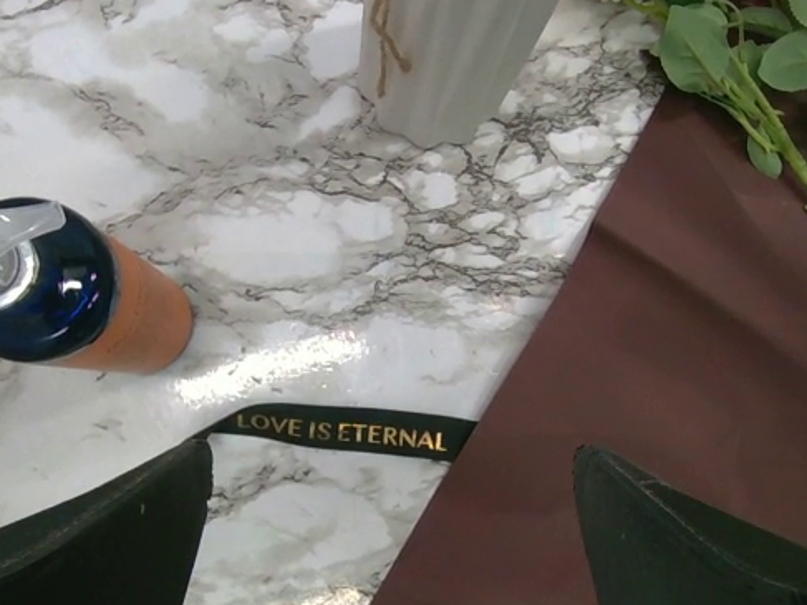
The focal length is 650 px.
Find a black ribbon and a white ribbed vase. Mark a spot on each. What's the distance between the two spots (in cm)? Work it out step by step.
Black ribbon: pixel (391, 433), depth ≈ 36.0 cm
White ribbed vase: pixel (466, 27), depth ≈ 24.6 cm
Difference across the image ≈ 16.8 cm
Depth difference = 36.0 − 24.6 = 11.4 cm
Total distance = √(difference across the image² + depth difference²) = √(16.8² + 11.4²) = 20.3 cm
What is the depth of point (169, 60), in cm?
35.1
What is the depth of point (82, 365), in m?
0.245
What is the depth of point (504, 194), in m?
0.373
